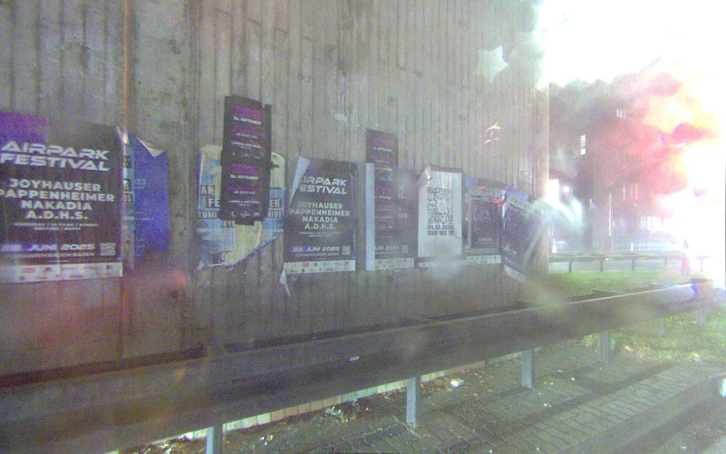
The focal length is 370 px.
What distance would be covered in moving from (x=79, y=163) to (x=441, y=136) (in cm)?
277

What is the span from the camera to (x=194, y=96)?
7.78 ft

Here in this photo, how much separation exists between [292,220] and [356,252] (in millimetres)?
597

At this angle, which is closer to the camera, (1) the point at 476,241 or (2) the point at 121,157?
(2) the point at 121,157

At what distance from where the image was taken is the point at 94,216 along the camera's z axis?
2.09 meters

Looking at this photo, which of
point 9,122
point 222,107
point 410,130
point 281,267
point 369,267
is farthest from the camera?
point 410,130

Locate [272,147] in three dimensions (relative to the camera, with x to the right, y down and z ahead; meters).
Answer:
(-0.67, -0.56, 2.66)

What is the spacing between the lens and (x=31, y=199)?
76.1 inches

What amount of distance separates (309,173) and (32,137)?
1.57 metres

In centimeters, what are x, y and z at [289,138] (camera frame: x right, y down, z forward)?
(-56, -64, 272)

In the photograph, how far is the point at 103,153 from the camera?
212 centimetres

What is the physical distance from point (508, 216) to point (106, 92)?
11.5 ft

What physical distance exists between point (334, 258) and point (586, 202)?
156 ft

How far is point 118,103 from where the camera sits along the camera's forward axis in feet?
7.11

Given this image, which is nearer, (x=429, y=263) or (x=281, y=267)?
(x=281, y=267)

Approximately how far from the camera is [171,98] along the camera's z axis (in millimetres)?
2349

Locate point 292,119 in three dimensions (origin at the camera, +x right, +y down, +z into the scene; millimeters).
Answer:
(-541, -782, 2745)

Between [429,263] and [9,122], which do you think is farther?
[429,263]

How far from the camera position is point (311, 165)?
9.36ft

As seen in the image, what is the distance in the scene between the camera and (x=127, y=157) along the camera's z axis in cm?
223

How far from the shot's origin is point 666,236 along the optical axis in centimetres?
5248

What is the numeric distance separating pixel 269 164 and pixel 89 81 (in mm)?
1086

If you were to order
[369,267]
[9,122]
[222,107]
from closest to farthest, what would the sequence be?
1. [9,122]
2. [222,107]
3. [369,267]
